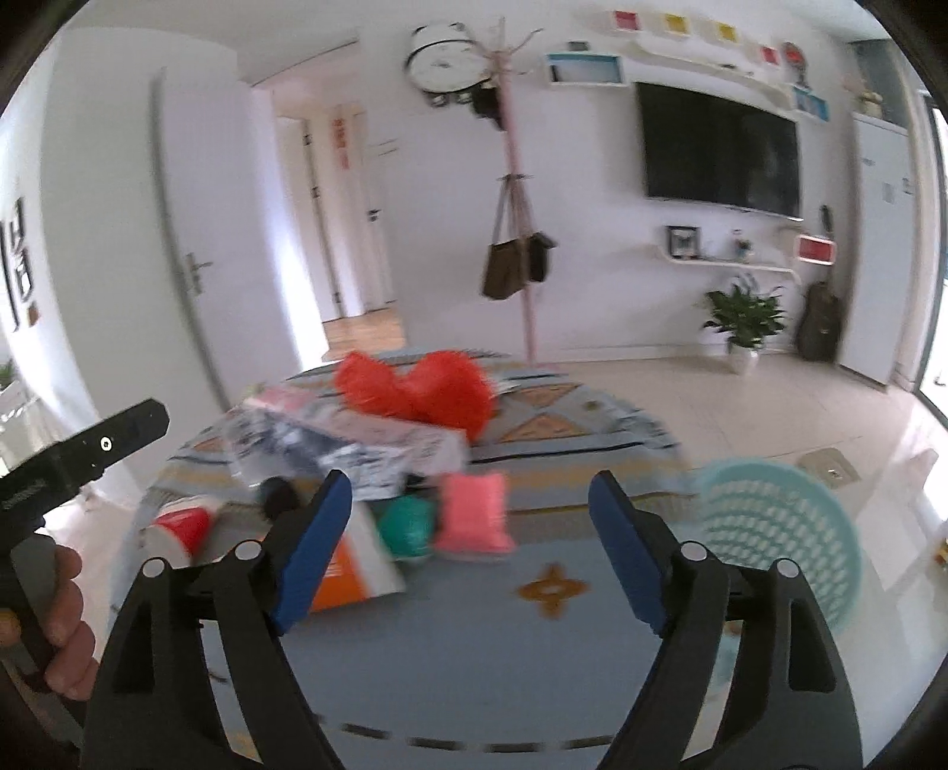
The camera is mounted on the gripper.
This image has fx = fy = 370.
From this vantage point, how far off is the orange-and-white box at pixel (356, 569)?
approx. 19.0 centimeters
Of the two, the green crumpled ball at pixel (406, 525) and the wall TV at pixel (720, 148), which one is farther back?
the wall TV
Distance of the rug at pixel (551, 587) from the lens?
approx. 19.8 centimeters
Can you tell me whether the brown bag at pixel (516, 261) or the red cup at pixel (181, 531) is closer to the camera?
the red cup
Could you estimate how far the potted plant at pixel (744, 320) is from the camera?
approx. 144.5 centimeters
